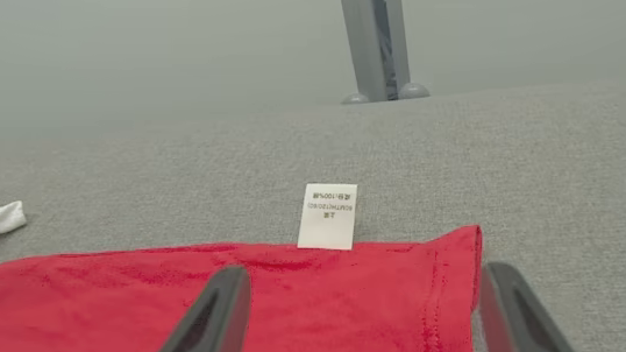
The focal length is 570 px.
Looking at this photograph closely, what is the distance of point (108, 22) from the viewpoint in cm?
74.9

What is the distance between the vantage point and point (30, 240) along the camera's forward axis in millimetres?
348

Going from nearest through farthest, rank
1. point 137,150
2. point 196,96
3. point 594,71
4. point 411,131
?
point 411,131 → point 137,150 → point 594,71 → point 196,96

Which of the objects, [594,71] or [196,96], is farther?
[196,96]

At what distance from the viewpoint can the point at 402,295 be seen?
0.229m

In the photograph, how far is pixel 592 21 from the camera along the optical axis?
0.651m

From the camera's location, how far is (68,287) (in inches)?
11.44

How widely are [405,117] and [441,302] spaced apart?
20.7 cm

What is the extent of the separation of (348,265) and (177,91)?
582 millimetres

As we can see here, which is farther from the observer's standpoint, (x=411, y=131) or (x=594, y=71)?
(x=594, y=71)

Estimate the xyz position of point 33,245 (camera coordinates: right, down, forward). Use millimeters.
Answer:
(-162, 41, 342)

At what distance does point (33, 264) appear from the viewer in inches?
11.91

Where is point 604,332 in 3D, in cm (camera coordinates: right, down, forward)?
(11.2, 6.0, 20.8)

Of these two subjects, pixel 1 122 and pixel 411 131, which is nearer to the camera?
pixel 411 131

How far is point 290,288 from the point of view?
0.830ft

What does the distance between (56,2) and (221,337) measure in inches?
29.87

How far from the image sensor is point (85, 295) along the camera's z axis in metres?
0.282

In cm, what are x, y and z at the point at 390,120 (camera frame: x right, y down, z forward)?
(5.4, -3.9, 40.2)

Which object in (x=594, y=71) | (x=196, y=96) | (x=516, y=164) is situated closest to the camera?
(x=516, y=164)

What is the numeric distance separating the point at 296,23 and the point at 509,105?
0.383m

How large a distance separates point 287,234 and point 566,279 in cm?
13.6

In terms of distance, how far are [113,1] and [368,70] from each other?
31.9 cm

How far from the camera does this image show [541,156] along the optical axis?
31.8 centimetres
